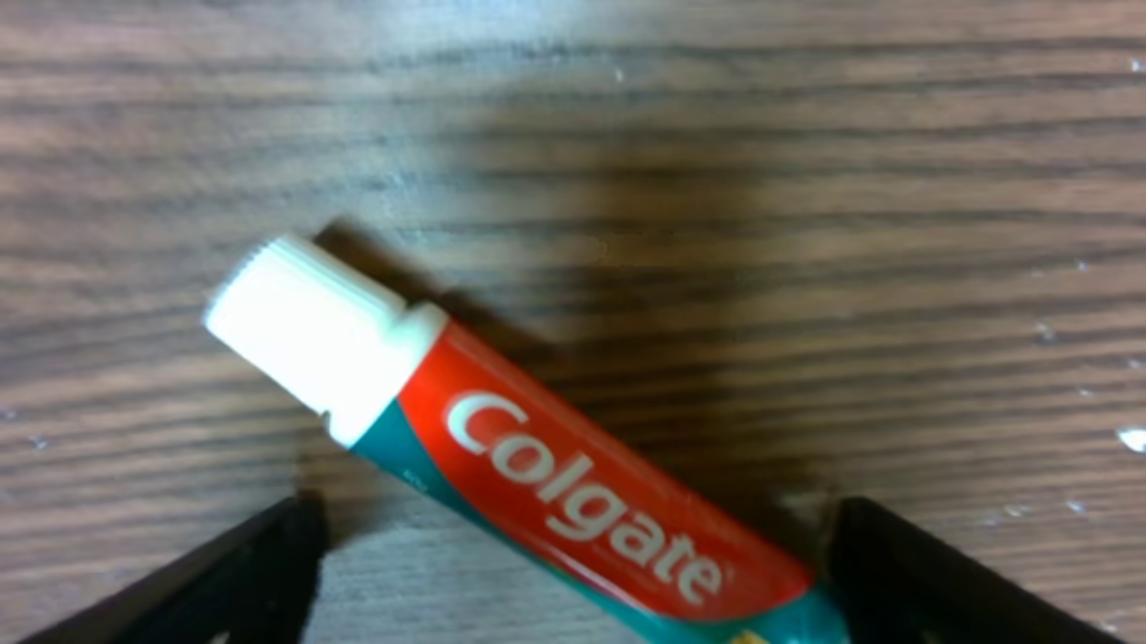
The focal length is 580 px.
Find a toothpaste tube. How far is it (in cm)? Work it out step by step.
Position in the image: (427, 401)
Edges: (488, 530), (573, 410)
Span in the image = √((573 − 488)² + (530 − 410)²) = 147 px
Real span ≈ 1.9 cm
Distance = focal length × real span ÷ span in the image = 580 × 1.9 ÷ 147 = 7.5 cm
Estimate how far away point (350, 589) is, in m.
0.10
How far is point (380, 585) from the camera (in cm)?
10.2
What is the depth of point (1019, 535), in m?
0.10
